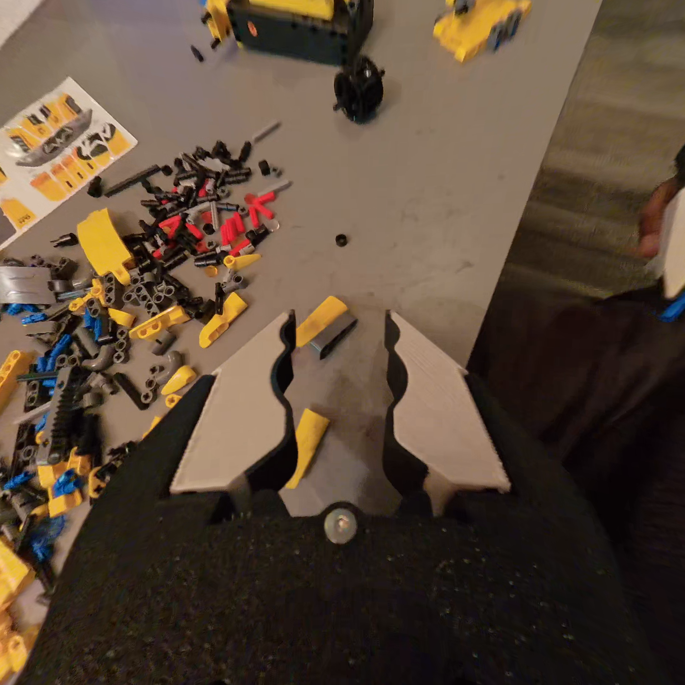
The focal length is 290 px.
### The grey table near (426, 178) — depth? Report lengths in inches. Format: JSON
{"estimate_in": 7.7}

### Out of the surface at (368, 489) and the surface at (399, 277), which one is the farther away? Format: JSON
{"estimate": "surface at (399, 277)"}

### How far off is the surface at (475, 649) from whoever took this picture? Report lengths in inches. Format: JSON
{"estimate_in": 1.5}

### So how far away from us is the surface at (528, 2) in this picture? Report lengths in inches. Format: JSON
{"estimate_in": 8.6}

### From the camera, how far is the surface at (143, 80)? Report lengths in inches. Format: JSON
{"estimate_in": 10.2}

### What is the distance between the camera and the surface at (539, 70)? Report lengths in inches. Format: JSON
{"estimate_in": 8.2}

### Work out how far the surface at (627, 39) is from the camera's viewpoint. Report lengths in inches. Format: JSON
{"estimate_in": 44.2}

